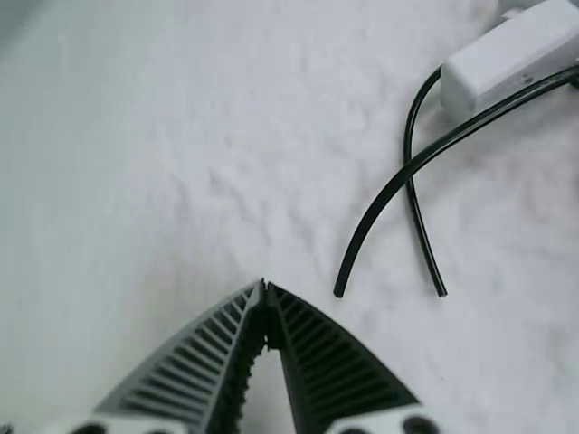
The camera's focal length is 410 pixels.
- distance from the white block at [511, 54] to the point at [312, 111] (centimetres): 8
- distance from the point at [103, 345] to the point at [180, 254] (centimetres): 6
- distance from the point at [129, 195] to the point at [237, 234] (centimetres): 6
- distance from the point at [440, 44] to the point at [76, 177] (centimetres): 19
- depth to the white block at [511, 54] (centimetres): 13
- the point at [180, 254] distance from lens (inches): 7
